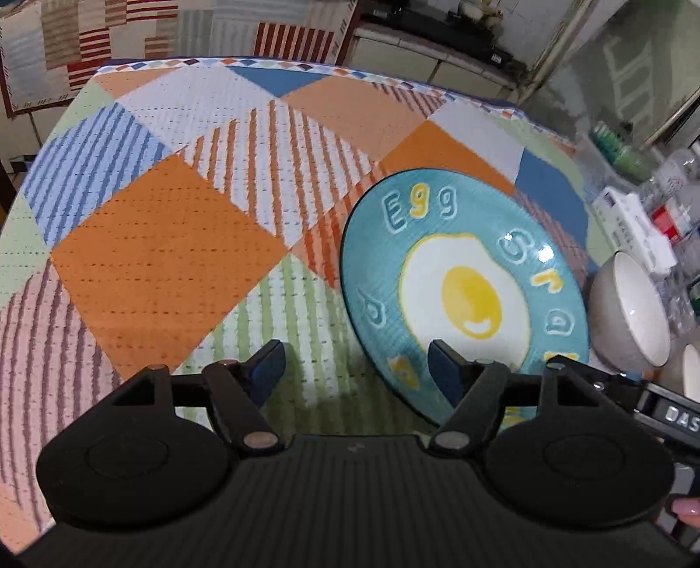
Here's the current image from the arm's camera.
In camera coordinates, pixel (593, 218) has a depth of 14.5 in.
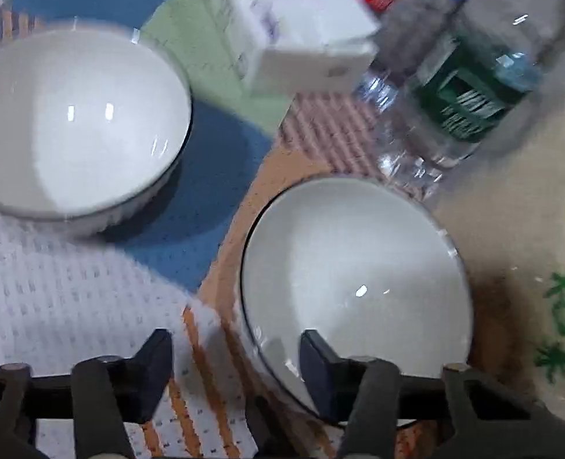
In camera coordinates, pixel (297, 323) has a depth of 7.7 in.
